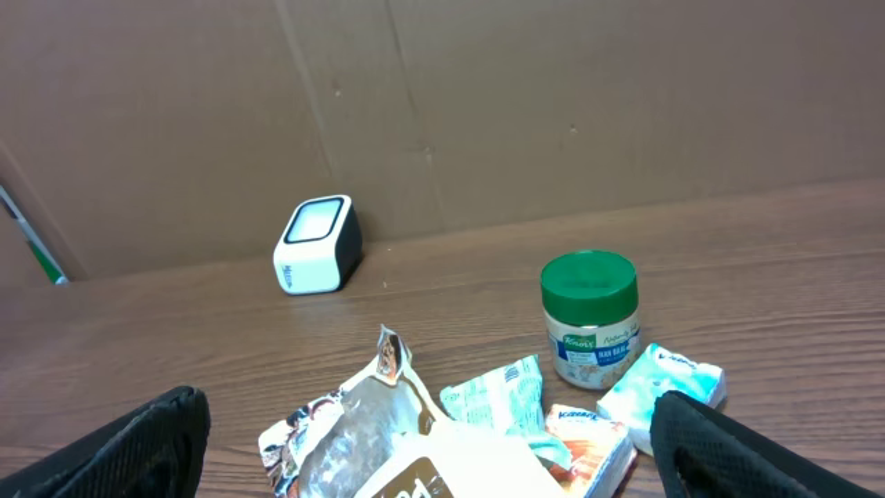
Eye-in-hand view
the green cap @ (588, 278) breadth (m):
0.062
